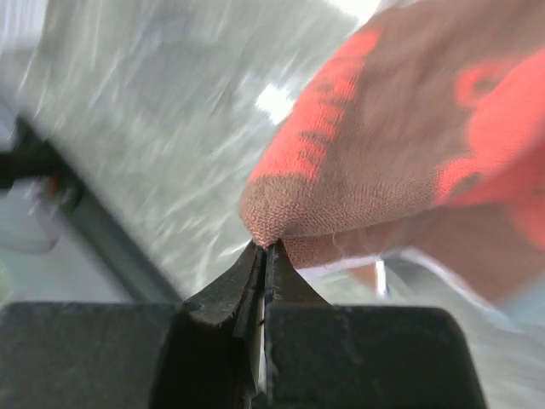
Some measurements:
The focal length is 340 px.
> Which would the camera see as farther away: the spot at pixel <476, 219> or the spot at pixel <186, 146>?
the spot at pixel <186, 146>
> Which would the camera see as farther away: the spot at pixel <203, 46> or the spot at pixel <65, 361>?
the spot at pixel <203, 46>
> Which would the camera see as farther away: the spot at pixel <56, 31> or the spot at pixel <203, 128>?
the spot at pixel <56, 31>
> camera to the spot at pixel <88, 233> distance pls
56.1 centimetres
